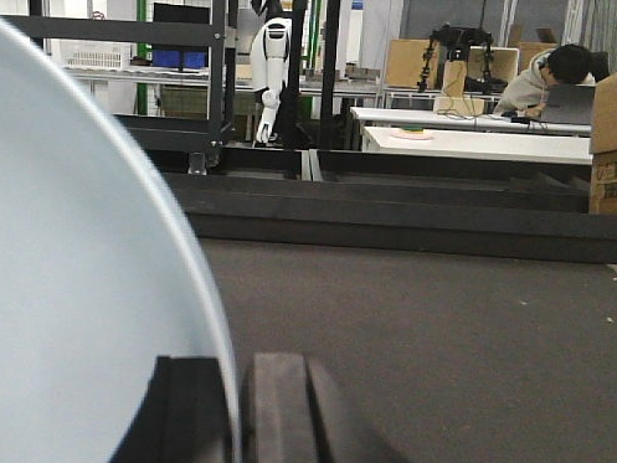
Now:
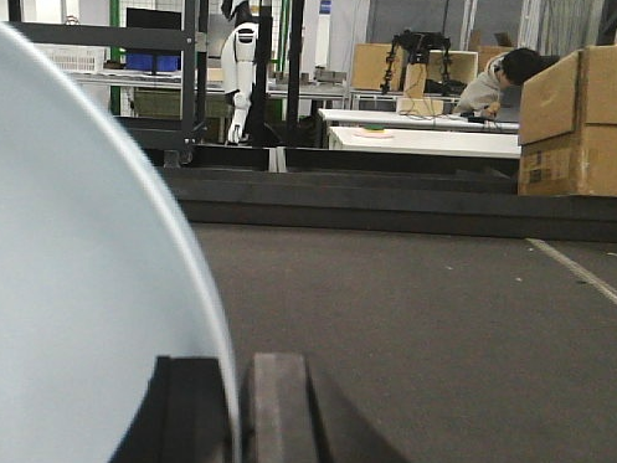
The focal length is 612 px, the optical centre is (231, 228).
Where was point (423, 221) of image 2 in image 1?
[484, 242]
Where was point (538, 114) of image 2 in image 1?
[616, 119]
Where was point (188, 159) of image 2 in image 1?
[214, 162]
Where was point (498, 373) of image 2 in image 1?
[604, 452]
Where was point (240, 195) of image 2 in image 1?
[274, 210]
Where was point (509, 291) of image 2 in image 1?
[596, 333]
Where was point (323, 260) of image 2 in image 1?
[371, 288]
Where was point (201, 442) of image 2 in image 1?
on the gripper
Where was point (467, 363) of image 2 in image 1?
[563, 437]
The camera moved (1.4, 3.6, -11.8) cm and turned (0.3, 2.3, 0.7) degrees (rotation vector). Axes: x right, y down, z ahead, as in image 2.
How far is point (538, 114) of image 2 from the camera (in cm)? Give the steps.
In image 1: (616, 119)
Lens distortion: small
With the camera's turn undone = (616, 119) rotated by (-0.3, -2.3, -0.7) degrees = (581, 120)
Parallax in x = 581 - 538 = 43 px
Pixels from centre = 581 - 231 = 350 px
Depth = (focal length * move right - pixels from centre * move ahead) / parallax = (612 * 1.4 - 350 * (-11.8)) / 43 = (856.8 - (-4130)) / 43 = 4986.8 / 43 = 116.0 cm
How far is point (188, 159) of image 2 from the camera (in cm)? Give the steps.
In image 1: (214, 162)
Lens distortion: small
With the camera's turn undone = (214, 162) rotated by (-0.3, -2.3, -0.7) degrees = (189, 165)
Parallax in y = 165 - 159 = 6 px, too small to triangulate
Depth by eye: about 196.1 cm
